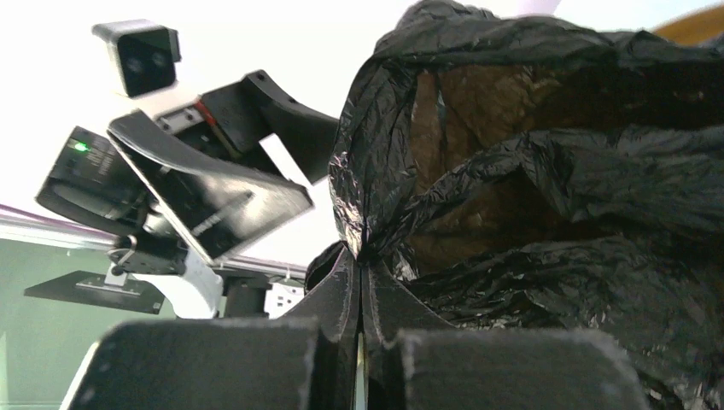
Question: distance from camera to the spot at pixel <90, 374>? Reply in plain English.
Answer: It's about 0.030 meters away.

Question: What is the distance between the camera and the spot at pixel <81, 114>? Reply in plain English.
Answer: Approximately 0.618 meters.

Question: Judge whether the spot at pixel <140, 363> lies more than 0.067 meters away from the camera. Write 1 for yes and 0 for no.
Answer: 0

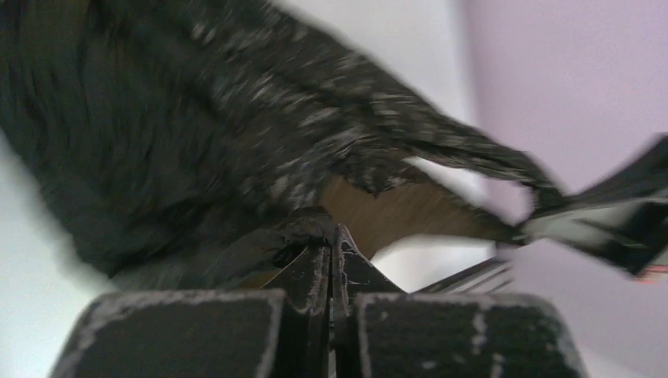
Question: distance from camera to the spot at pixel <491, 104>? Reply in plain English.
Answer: It's about 0.824 meters away.

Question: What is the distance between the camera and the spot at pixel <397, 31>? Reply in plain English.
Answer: Approximately 0.630 meters.

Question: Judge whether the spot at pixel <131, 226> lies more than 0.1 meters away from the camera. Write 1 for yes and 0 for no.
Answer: 1

